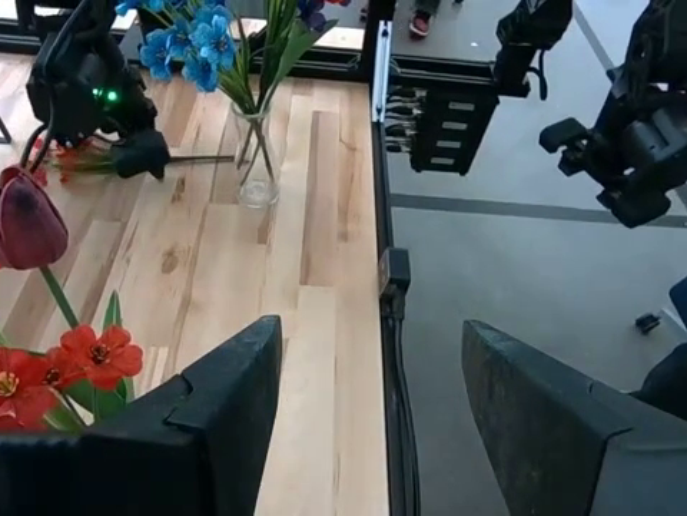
How far is the dark red tulip @ [23, 234] from where the picture was taken (m)? Format: JSON

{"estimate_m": 0.210}

Work out how far left or right the dark red tulip @ [23, 234] is from the claw. In m, please. Format: JSON Positive means left.

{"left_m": 0.154}

